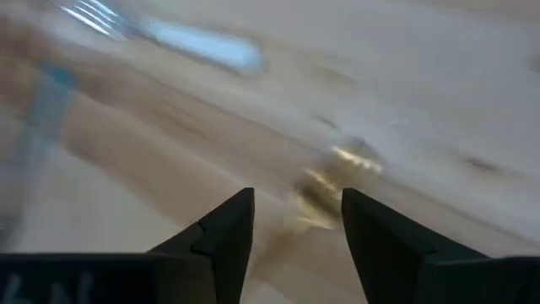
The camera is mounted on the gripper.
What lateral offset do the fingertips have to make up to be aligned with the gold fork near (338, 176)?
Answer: 2.5 cm right to line up with the gold fork near (338, 176).
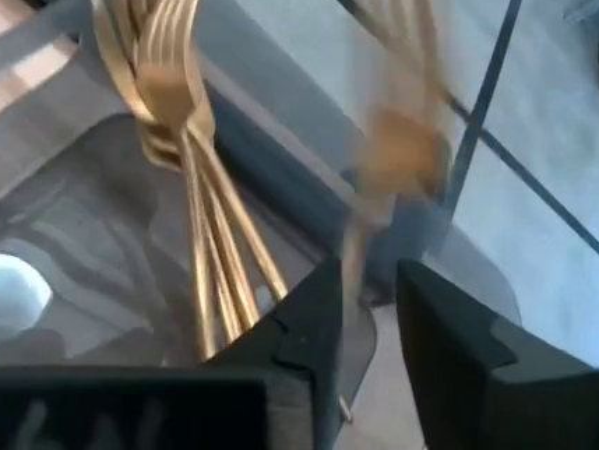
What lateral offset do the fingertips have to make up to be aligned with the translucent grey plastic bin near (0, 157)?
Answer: 13.7 cm left to line up with the translucent grey plastic bin near (0, 157).
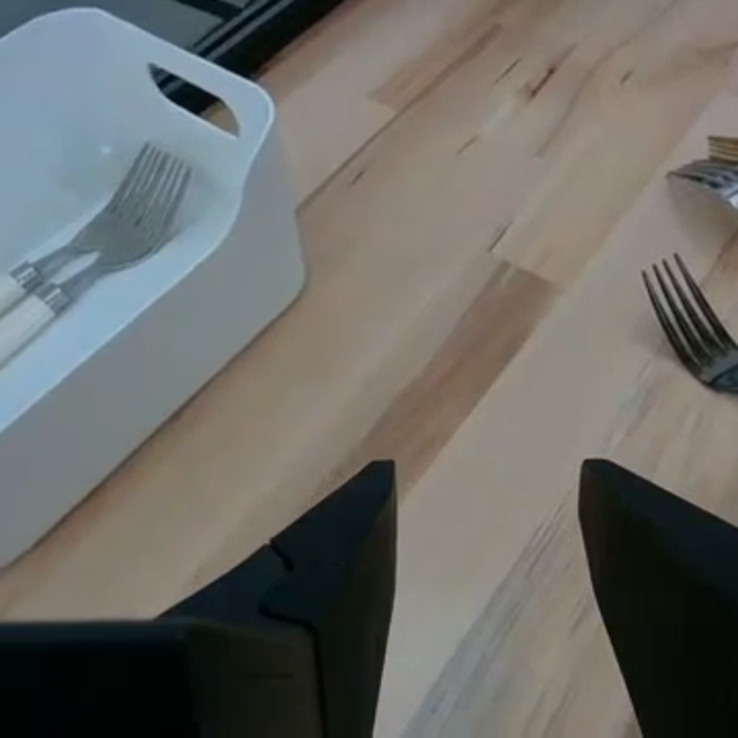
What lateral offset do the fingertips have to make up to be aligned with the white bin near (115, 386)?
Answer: 11.6 cm left to line up with the white bin near (115, 386).
